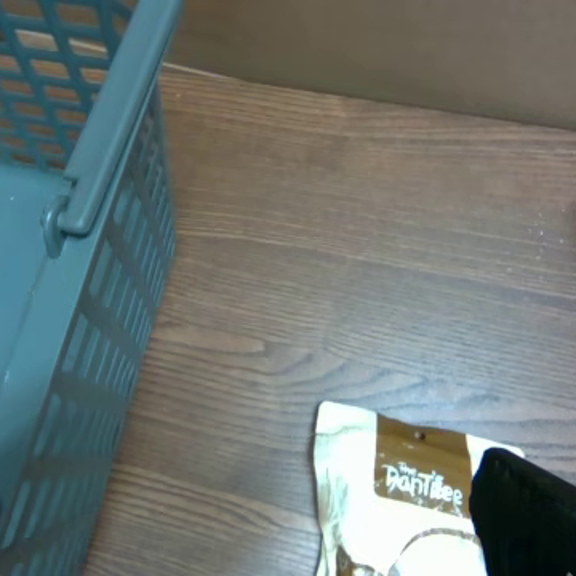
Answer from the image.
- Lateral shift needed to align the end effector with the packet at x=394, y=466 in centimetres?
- The lateral move that lines the hand up with the packet at x=394, y=466 is 12.6 cm to the right.
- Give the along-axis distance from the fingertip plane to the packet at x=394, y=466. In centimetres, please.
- The packet at x=394, y=466 lies ahead of the gripper tips, along the gripper axis, by 20.5 cm.
